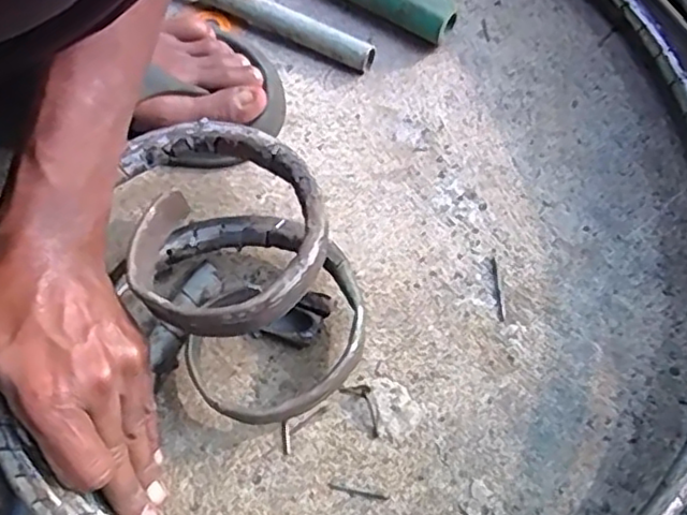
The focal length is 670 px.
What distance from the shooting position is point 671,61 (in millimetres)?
482

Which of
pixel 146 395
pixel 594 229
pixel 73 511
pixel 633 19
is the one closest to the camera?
pixel 73 511

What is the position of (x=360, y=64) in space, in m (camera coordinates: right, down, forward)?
(0.013, -0.142, 0.495)

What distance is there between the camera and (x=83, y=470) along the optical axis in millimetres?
314

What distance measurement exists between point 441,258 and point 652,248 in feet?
0.48

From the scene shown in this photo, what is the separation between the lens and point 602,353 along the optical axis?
42.0 centimetres

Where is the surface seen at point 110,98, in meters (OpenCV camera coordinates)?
(-0.116, -0.080, 0.343)

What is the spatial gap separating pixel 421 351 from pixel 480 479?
0.08 metres

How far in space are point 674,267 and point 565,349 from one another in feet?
0.34

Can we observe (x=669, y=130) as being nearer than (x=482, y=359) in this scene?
No

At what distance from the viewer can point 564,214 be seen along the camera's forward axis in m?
0.46

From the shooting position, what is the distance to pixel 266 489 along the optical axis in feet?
1.27

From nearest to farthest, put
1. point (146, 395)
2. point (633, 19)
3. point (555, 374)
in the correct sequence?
point (146, 395), point (555, 374), point (633, 19)

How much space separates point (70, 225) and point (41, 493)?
12.7 centimetres

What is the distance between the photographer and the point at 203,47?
0.47 meters

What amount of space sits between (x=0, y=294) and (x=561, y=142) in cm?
37.6

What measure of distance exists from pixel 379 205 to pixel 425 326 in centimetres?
9.3

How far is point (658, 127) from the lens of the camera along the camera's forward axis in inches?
19.43

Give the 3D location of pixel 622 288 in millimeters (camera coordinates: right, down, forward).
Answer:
(187, 20, 437)

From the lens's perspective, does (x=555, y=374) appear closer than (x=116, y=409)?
No

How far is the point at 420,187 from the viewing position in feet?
1.54

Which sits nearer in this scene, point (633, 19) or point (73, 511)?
point (73, 511)

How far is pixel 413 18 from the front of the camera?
1.646 ft
